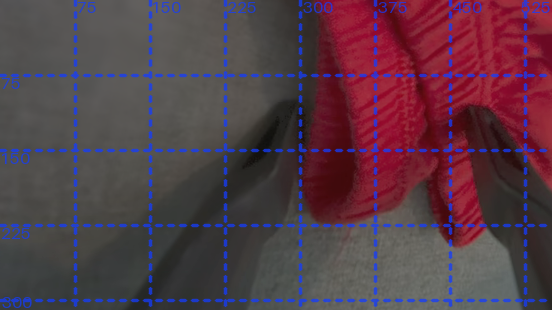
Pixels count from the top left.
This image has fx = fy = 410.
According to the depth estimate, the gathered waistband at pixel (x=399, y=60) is 82 mm from the camera.
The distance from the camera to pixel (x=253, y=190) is 77 mm.
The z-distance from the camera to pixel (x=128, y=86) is 72 mm.
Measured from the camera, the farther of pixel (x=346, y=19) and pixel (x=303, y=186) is pixel (x=303, y=186).
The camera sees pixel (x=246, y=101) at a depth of 84 mm.
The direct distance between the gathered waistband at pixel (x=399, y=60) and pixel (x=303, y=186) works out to 37 mm.
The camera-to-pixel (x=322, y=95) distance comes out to 86 mm.
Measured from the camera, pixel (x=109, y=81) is 70 mm away.
